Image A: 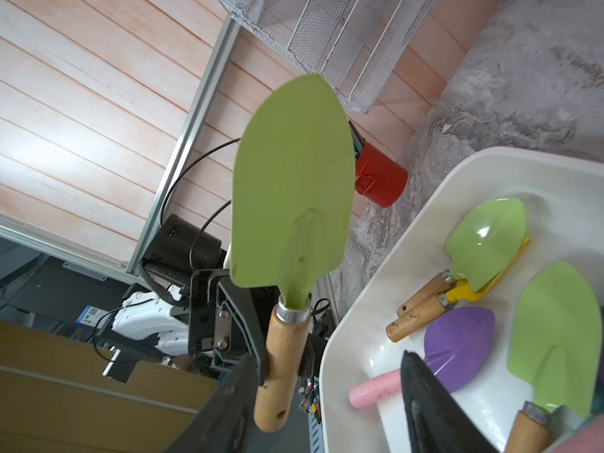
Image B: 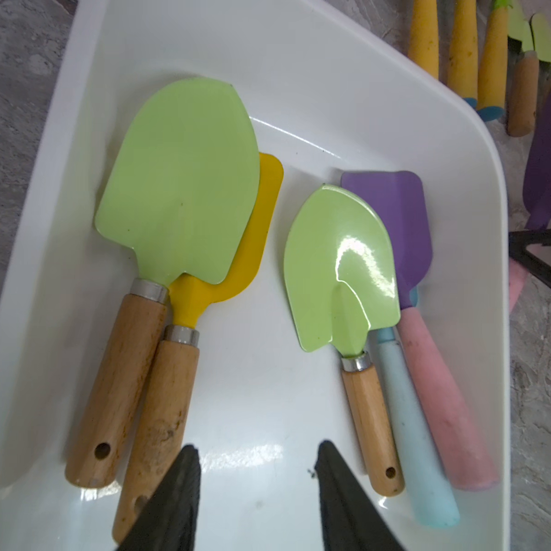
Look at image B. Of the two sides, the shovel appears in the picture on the left.
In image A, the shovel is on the right.
